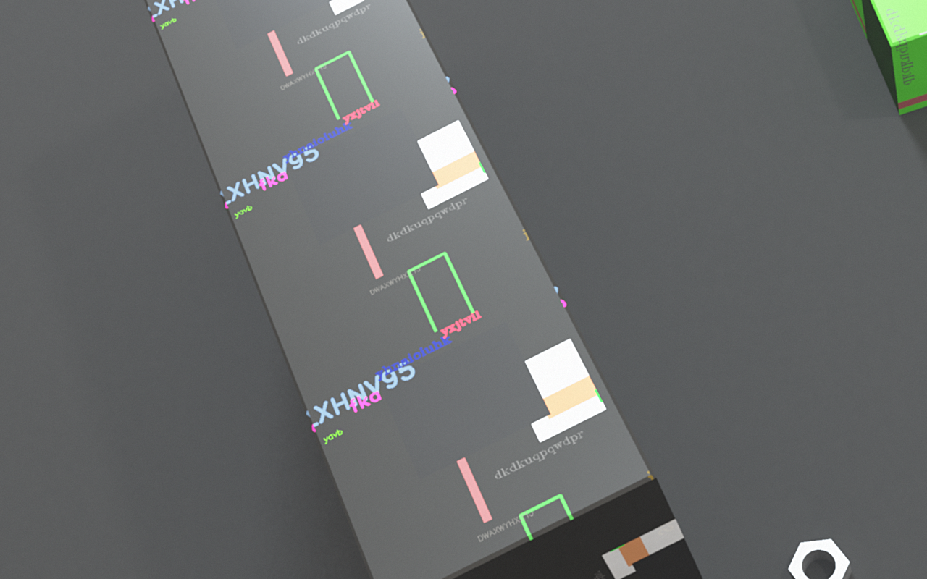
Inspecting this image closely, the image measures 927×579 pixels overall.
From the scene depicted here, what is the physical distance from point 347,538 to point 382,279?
0.683 ft

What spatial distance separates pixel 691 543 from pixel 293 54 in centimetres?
21.5

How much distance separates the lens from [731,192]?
632mm

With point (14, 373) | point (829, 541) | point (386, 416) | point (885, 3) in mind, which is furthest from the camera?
point (14, 373)

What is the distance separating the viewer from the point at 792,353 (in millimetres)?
594

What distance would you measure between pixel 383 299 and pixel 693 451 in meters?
0.20

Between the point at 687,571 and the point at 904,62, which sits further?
the point at 904,62

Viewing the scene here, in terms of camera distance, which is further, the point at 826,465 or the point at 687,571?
the point at 826,465

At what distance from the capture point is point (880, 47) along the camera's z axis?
620 mm

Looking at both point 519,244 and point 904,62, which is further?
point 904,62

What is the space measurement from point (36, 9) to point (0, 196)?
0.10m

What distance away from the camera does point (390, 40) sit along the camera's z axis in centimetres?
45.4

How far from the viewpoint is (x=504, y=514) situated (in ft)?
1.25

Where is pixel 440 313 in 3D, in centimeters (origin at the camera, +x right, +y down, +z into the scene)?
(-0.5, 0.6, 40.9)

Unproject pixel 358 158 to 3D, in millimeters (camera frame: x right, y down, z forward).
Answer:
(-26, -32, 438)

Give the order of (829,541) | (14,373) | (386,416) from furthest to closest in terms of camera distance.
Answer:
(14,373) > (829,541) > (386,416)

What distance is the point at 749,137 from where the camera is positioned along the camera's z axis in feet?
2.10

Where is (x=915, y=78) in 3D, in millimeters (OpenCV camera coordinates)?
(155, -73, 611)

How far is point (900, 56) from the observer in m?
0.60

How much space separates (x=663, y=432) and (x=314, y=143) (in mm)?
200

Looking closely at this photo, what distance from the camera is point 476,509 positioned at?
38.2 cm

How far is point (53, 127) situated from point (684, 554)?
0.41 m

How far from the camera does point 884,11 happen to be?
1.971 ft
